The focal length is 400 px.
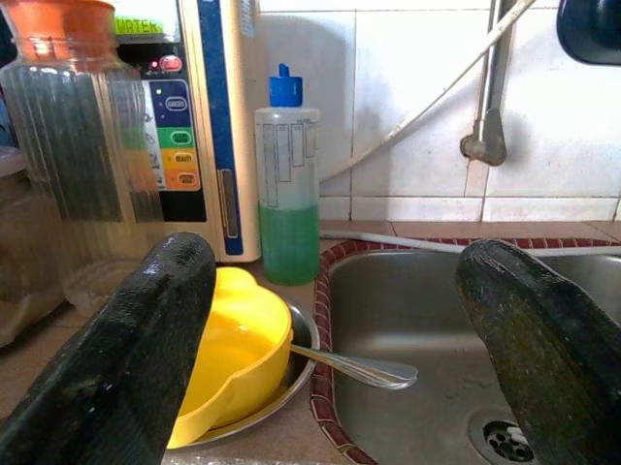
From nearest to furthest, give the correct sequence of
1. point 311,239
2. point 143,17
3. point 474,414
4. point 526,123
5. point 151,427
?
point 151,427 → point 143,17 → point 311,239 → point 474,414 → point 526,123

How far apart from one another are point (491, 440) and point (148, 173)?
0.44 m

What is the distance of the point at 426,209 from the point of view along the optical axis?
56.7 centimetres

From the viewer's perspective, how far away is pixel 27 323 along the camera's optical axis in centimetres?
30.5

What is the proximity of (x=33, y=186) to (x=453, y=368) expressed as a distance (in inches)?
19.64

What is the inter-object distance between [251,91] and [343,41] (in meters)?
0.20

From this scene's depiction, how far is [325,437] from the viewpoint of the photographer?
0.23 m

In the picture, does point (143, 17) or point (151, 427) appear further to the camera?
point (143, 17)

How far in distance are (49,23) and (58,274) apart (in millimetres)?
195

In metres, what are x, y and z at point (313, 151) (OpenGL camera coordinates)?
(0.002, 0.075, -0.363)

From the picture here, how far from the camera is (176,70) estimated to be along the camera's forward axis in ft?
1.09

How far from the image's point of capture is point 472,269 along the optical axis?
0.315 feet

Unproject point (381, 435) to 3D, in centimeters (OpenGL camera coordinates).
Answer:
(7.5, -21.9, -41.7)

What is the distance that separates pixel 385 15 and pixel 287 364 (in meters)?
0.43

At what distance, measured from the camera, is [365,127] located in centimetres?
52.8

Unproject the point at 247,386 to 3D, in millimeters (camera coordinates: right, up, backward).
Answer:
(-35, -83, -209)

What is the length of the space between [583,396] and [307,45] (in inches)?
20.01

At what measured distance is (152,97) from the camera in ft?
1.12

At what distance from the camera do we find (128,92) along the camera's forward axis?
32.2 centimetres

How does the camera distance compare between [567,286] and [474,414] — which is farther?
[474,414]

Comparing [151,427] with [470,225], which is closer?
[151,427]

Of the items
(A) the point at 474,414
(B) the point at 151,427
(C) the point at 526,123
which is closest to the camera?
(B) the point at 151,427

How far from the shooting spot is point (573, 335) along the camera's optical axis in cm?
6.5
